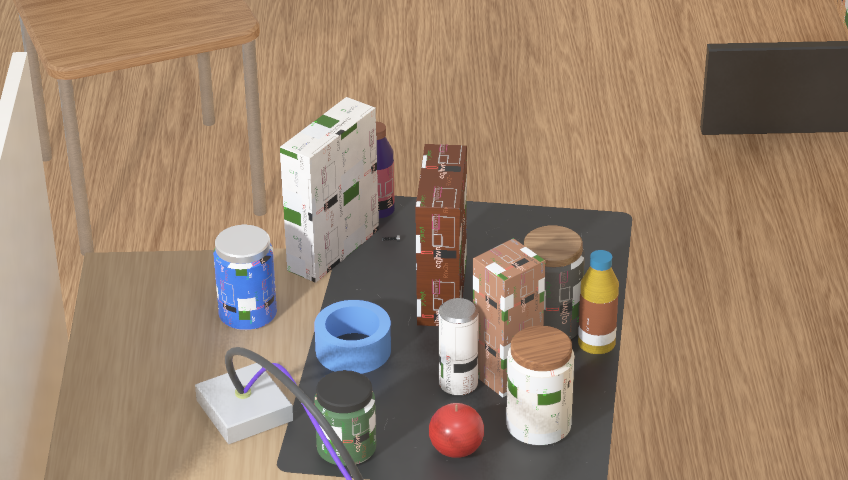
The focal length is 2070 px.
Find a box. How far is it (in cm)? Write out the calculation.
Location: (505, 305)
Edges: (478, 317), (543, 317)
Size in pixels = 543 - 478 = 65 px
Real size ≈ 8.8 cm
Depth = focal length * real size / size in pixels = 2070 * 8.8 / 65 = 280.2 cm
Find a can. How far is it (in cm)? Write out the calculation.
Location: (458, 346)
Edges: (439, 347), (477, 347)
Size in pixels = 477 - 439 = 38 px
Real size ≈ 5.1 cm
Depth = focal length * real size / size in pixels = 2070 * 5.1 / 38 = 277.8 cm
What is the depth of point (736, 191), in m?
4.493
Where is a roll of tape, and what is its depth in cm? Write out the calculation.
Location: (353, 322)
Edges: (315, 337), (390, 337)
Size in pixels = 390 - 315 = 75 px
Real size ≈ 10.3 cm
Depth = focal length * real size / size in pixels = 2070 * 10.3 / 75 = 284.3 cm
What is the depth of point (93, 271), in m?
3.054
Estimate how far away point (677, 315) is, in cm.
414.7
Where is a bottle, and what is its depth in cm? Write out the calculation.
Location: (598, 305)
Edges: (580, 301), (617, 302)
Size in pixels = sqrt((617 - 580)^2 + (302 - 301)^2) = 37 px
Real size ≈ 5.1 cm
Depth = focal length * real size / size in pixels = 2070 * 5.1 / 37 = 285.3 cm
